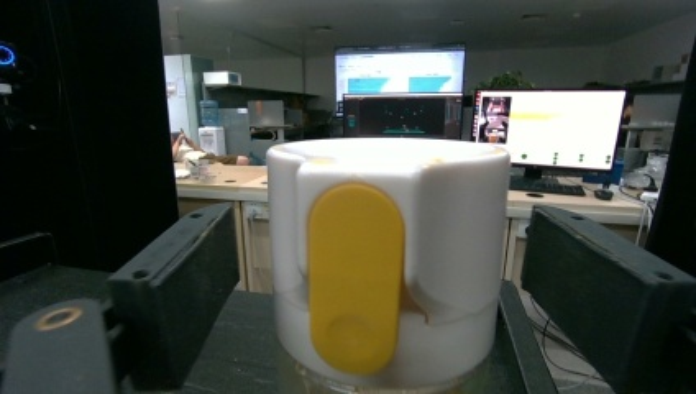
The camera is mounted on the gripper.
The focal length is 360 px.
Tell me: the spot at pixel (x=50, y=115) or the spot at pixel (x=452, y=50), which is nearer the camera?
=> spot at pixel (x=50, y=115)
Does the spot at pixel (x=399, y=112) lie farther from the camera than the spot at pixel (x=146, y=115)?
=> yes
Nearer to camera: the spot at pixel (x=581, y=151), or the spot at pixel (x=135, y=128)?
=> spot at pixel (x=135, y=128)
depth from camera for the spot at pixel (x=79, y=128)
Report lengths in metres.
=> 1.10
